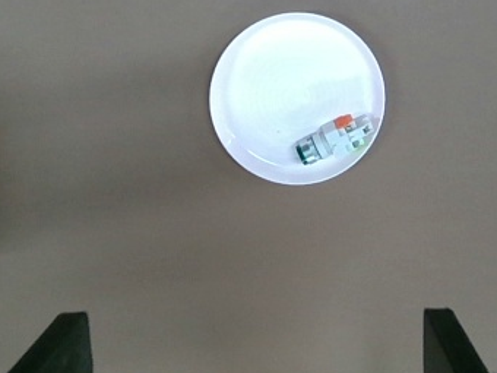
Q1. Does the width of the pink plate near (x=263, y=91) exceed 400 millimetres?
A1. Nope

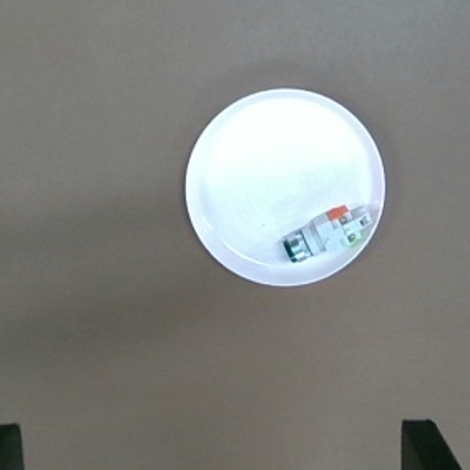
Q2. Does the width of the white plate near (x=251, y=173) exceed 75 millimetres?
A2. Yep

